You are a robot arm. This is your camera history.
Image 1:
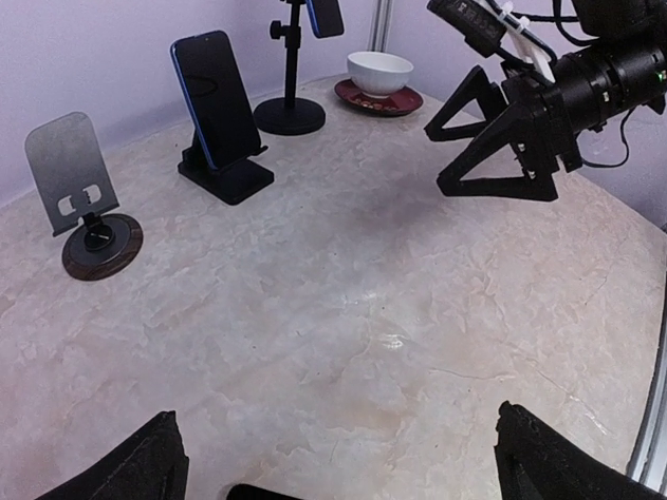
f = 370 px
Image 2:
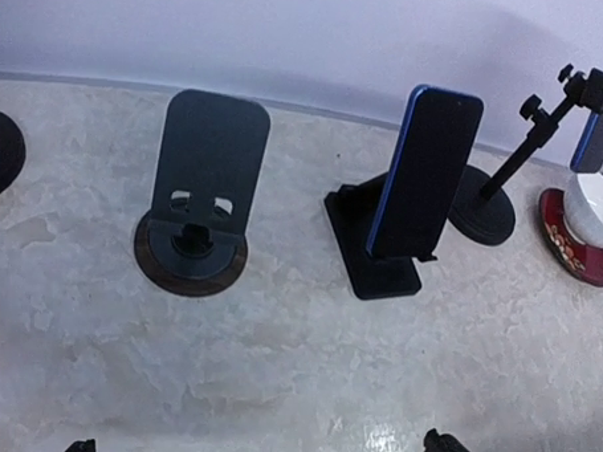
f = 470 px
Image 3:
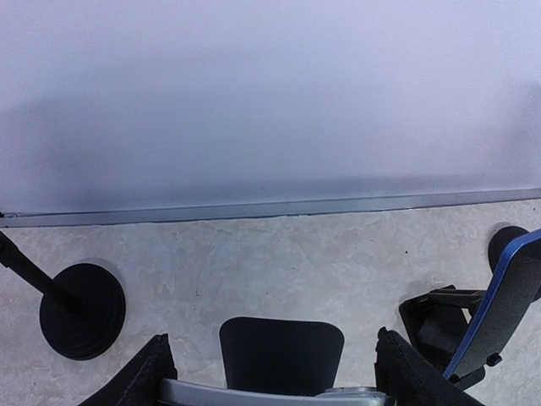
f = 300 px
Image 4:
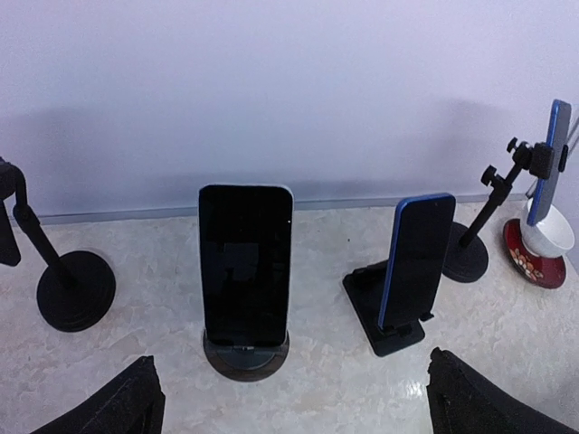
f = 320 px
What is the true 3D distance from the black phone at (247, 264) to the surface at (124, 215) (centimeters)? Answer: 28.9
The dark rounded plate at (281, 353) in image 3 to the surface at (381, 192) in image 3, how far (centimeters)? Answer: 29.1
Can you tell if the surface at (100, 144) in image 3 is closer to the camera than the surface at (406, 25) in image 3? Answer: no
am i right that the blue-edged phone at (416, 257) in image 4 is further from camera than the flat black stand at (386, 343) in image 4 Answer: no
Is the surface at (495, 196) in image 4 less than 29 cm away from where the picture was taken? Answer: no
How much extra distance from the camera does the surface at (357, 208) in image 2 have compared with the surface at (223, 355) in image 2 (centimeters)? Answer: 12.3
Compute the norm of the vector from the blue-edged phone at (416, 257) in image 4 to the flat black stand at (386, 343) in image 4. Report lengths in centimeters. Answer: 12.1
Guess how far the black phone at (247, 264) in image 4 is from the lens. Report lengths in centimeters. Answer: 24.3
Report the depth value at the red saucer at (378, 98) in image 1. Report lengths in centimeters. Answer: 61.7
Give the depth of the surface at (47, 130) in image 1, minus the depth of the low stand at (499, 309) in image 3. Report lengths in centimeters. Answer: 9.6
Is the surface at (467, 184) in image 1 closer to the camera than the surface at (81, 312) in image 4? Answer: yes
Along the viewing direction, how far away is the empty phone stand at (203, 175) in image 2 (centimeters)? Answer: 30.7
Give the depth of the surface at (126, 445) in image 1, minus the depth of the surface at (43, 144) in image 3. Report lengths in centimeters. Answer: -20.1
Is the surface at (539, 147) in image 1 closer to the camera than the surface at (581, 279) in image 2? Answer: yes
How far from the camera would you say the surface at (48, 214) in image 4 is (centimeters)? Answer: 42.0
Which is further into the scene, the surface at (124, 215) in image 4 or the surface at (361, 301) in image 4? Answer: surface at (124, 215) in image 4
